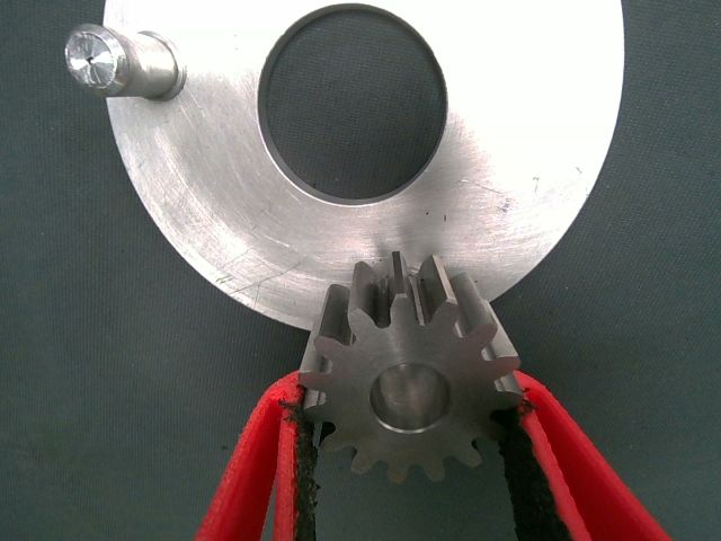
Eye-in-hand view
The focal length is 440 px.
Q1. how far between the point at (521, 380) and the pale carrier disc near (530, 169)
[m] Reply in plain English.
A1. The pale carrier disc near (530, 169) lies at a distance from the point at (521, 380) of about 0.064 m.

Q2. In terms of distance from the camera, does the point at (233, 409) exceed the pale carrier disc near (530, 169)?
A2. yes

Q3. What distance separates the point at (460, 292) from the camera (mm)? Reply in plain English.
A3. Seen from the camera, the point at (460, 292) lies at a depth of 88 mm.

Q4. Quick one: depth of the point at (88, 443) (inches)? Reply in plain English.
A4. In camera coordinates, the point at (88, 443) has a depth of 7.0 in.

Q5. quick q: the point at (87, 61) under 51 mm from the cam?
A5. no

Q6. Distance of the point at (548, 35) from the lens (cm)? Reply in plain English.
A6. The point at (548, 35) appears at a camera distance of 10.6 cm.

